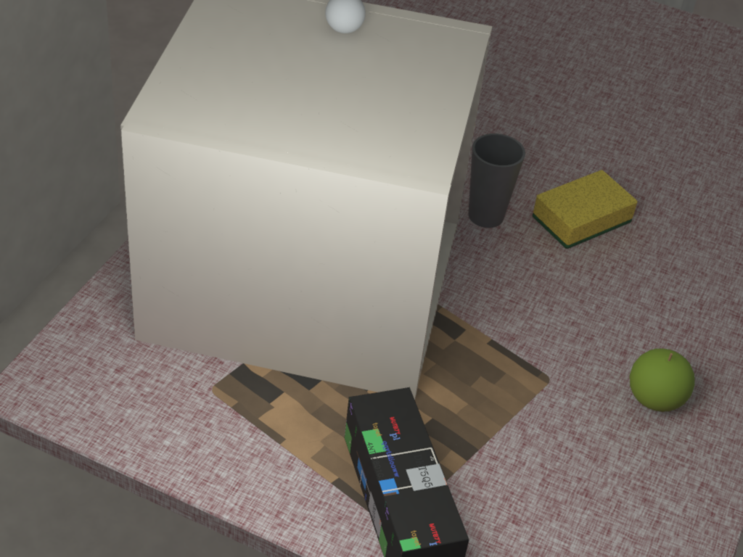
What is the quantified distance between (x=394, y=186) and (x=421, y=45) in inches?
9.36

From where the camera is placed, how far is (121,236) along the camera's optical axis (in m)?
2.878

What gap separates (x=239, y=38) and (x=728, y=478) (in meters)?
0.699

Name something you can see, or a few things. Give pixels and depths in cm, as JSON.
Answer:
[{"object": "cup", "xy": [493, 178], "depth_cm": 156.3}, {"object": "sponge", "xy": [584, 209], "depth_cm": 161.4}]

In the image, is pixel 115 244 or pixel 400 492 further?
pixel 115 244

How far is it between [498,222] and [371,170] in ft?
1.425

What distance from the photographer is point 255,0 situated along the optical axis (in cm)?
142.0

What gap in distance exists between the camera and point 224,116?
1.268 meters

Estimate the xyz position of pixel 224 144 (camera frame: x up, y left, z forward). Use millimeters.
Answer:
(128, 141, 1235)

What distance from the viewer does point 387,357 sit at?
1.377 meters

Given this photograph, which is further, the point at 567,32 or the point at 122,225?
the point at 122,225

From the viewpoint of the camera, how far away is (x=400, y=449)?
127.7 centimetres

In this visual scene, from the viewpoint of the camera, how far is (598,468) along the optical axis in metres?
1.368

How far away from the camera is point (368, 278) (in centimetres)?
130.4

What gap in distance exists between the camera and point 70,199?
2.735 meters

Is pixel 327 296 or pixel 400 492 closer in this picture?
pixel 400 492

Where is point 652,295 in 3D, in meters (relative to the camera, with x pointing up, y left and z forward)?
(-0.021, -0.341, 1.566)

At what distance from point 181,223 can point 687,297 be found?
638mm
